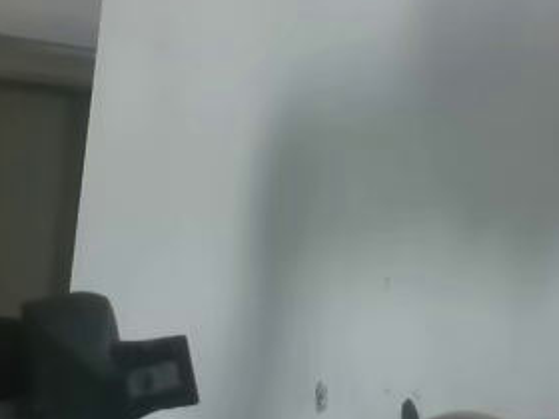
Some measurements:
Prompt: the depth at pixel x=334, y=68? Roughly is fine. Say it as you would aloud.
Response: Forty-seven centimetres.

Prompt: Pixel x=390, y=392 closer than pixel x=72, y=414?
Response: No.

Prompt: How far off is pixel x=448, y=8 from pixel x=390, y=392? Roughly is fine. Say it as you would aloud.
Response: Thirteen centimetres.

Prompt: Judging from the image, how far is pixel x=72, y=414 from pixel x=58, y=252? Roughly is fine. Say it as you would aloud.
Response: Seventy-three centimetres.

